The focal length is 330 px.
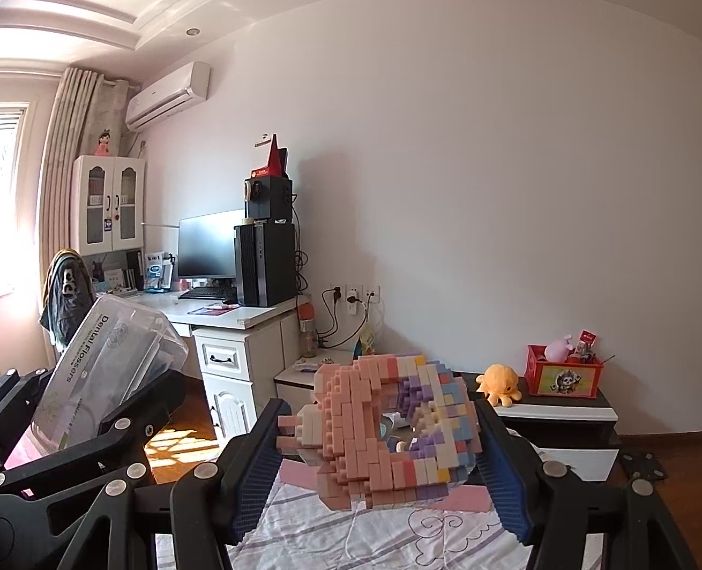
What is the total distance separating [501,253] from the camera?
4.501ft

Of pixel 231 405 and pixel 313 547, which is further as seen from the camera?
pixel 231 405

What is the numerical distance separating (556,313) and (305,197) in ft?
4.450

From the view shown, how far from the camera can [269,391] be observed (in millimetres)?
1368

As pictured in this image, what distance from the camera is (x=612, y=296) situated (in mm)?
1194

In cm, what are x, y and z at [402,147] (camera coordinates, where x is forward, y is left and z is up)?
(147.3, -23.2, 66.5)

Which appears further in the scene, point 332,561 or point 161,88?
point 161,88

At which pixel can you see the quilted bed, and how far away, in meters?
(359, 560), 0.256 meters

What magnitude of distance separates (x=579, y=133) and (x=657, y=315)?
97.2 cm

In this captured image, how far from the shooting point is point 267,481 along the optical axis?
3.21 inches

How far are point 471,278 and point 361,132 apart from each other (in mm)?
893

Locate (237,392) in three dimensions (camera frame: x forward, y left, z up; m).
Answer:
(1.286, 0.488, -0.443)

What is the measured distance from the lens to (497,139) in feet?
4.320

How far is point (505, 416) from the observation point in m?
1.066

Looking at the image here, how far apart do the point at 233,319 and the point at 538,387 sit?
1.285m

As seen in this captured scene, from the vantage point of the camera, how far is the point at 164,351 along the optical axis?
0.426ft

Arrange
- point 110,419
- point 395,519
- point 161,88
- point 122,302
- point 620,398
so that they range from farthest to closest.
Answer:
1. point 161,88
2. point 620,398
3. point 395,519
4. point 122,302
5. point 110,419

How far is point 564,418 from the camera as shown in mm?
985
